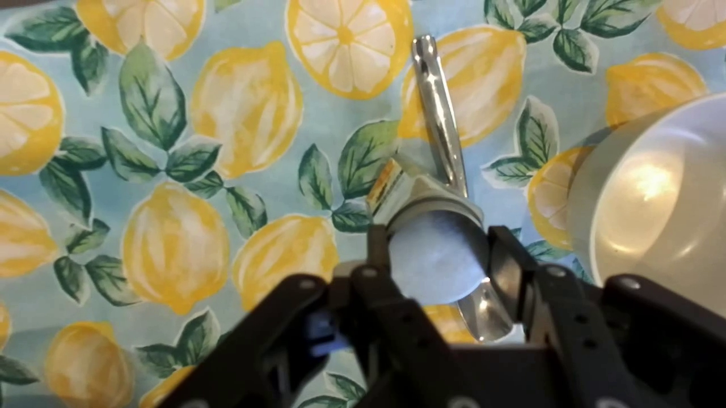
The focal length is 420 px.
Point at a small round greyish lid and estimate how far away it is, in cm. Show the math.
Position in the image: (437, 247)
Edges: (435, 211), (443, 303)
Size in pixels = sqrt((443 - 435)^2 + (303 - 211)^2) = 92 px
Physical size: about 3.9 cm
Depth = focal length * physical size / size in pixels = 420 * 3.9 / 92 = 17.8 cm
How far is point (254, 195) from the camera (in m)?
0.271
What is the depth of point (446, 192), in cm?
18.4
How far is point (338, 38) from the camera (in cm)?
25.1
